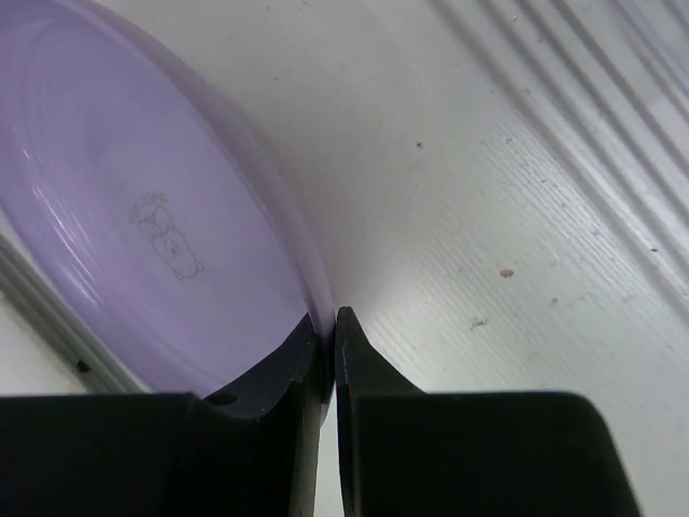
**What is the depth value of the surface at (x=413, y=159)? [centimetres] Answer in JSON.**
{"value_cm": 19.1}

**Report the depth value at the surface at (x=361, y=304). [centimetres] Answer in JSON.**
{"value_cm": 21.1}

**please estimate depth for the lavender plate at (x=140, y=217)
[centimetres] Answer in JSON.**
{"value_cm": 20.3}

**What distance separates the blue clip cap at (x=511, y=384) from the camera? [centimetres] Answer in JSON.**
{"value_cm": null}

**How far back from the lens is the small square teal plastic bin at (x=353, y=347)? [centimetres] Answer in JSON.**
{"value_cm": null}

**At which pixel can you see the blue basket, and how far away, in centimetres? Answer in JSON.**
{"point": null, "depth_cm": null}

